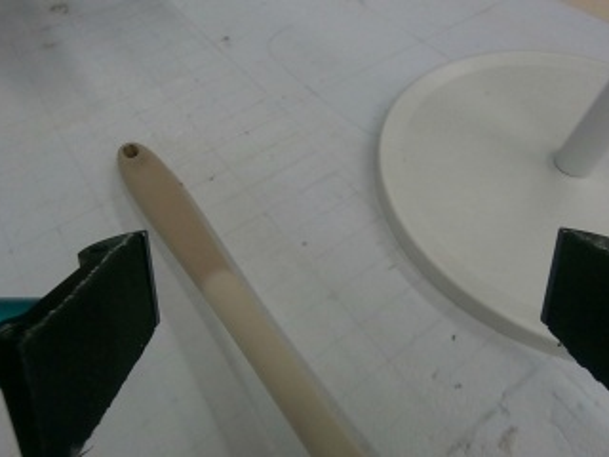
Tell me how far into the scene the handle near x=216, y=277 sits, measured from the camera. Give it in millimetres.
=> The depth is 184 millimetres.
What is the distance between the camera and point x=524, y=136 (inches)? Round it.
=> That's 9 inches.
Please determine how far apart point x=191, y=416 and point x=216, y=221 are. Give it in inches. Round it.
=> Close to 4 inches.
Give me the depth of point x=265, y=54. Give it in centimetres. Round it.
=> The camera is 30 centimetres from point x=265, y=54.
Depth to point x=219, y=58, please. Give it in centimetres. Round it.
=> Maybe 30 centimetres.
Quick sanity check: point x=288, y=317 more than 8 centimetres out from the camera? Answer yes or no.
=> Yes
